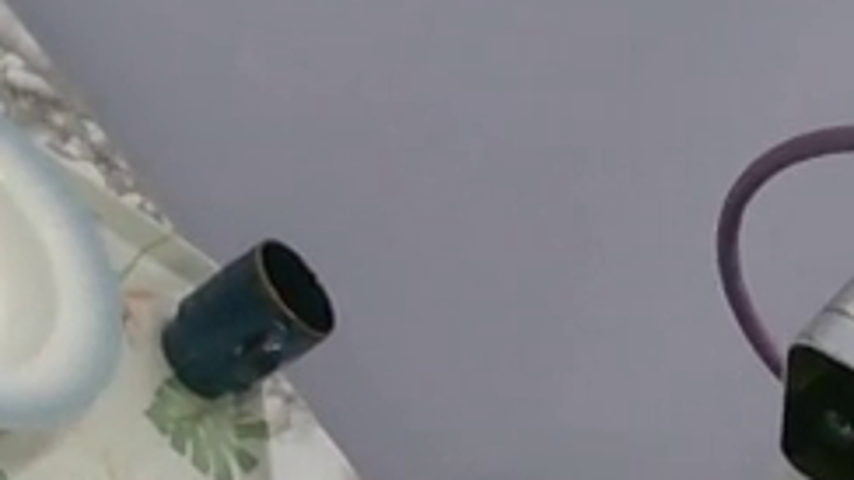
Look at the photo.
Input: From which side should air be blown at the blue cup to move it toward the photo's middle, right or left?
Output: left
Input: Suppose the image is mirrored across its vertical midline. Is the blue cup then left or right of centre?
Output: right
